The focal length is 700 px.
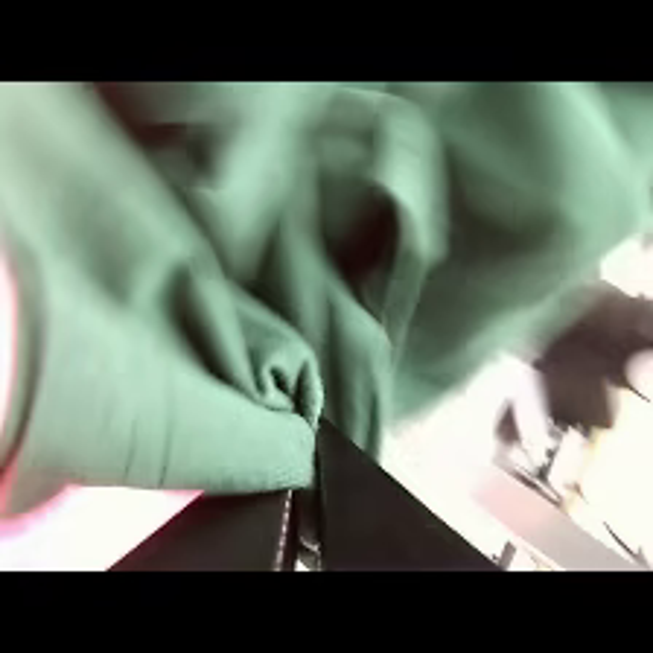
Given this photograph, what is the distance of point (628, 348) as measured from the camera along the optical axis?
1.767 ft

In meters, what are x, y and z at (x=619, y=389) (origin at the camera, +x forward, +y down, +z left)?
(0.563, 0.041, -0.254)

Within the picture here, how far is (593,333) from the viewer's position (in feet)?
1.815

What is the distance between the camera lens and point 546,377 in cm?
60.0

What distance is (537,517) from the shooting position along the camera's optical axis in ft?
1.467

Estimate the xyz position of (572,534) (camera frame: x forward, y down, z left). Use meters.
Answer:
(0.432, 0.122, -0.166)

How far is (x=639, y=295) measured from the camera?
0.540 m

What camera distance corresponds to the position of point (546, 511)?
45.1 centimetres

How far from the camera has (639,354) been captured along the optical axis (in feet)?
1.750

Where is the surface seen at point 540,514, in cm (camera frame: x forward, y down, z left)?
(44.9, 11.4, -15.2)

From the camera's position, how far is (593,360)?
1.836ft

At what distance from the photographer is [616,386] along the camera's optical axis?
0.562 m
